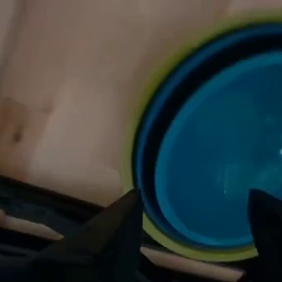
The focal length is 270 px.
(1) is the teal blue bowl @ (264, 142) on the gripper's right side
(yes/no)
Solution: Yes
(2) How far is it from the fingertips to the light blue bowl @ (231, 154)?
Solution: Roughly 12.8cm
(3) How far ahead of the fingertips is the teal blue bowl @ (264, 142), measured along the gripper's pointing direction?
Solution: Roughly 12.4cm
